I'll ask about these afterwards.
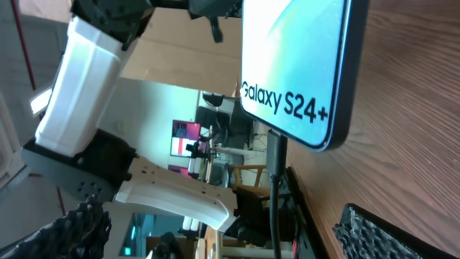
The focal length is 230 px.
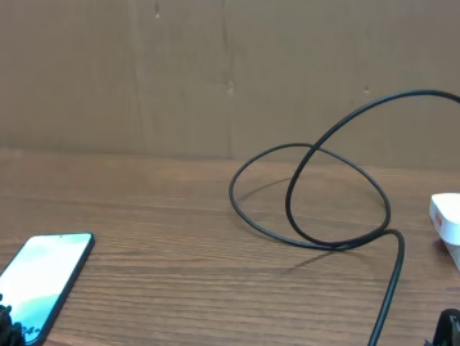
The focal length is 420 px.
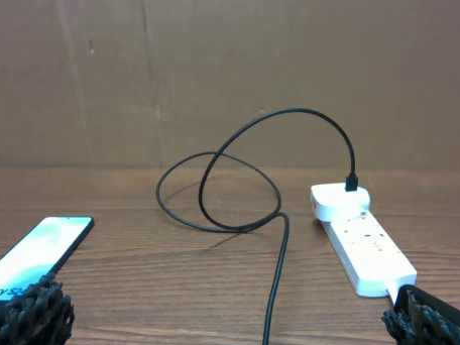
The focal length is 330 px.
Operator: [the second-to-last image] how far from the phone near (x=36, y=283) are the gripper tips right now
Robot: About 0.354 m straight-line.
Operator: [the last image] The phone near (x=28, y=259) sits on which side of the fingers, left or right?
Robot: Going by the photo, left.
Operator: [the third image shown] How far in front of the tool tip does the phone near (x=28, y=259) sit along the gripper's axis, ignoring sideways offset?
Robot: About 0.236 m.
